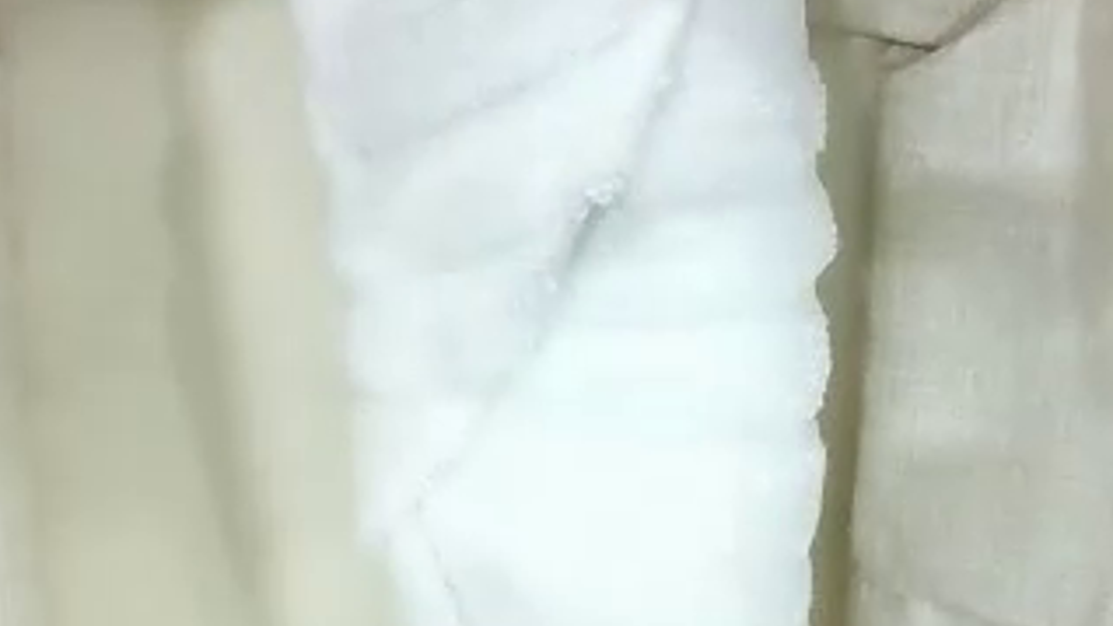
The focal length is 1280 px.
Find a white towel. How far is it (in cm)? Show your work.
Location: (593, 428)
Edge pixels: (358, 478), (822, 410)
Size in pixels = sqrt((822 - 358)^2 + (478 - 410)^2) = 469 px
Physical size: about 7.4 cm
Depth = focal length * physical size / size in pixels = 1280 * 7.4 / 469 = 20.2 cm
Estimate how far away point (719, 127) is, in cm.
17.7
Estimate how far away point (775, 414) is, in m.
0.195
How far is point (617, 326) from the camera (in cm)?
18.4
